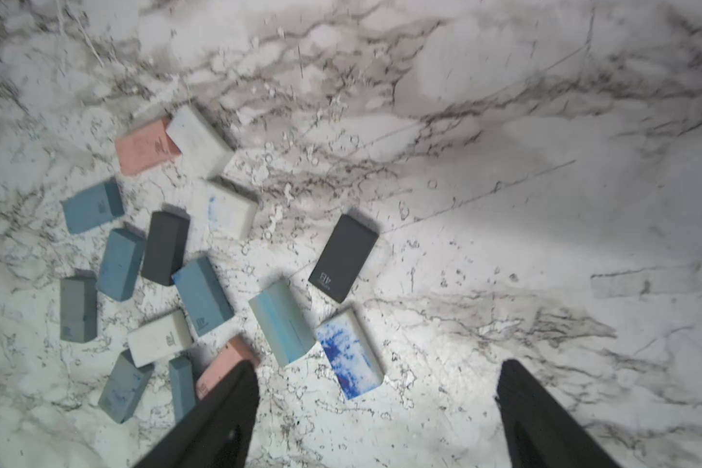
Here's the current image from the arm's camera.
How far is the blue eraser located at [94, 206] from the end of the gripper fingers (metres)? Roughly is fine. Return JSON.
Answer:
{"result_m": 0.26}
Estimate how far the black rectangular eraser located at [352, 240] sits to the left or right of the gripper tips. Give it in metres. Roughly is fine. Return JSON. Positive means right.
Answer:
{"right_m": -0.02}
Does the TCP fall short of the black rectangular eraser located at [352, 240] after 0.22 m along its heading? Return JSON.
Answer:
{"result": false}
